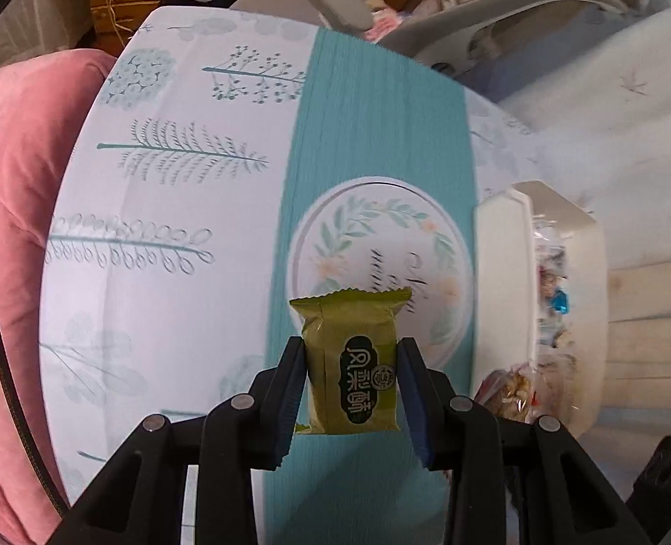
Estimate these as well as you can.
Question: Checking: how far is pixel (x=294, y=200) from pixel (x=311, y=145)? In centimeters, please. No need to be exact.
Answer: Approx. 6 cm

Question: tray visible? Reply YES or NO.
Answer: YES

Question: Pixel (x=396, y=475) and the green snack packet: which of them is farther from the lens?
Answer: Pixel (x=396, y=475)

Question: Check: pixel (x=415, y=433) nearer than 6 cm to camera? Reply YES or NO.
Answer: NO

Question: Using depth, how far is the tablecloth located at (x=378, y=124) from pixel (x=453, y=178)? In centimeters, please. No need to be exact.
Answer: Approx. 11 cm

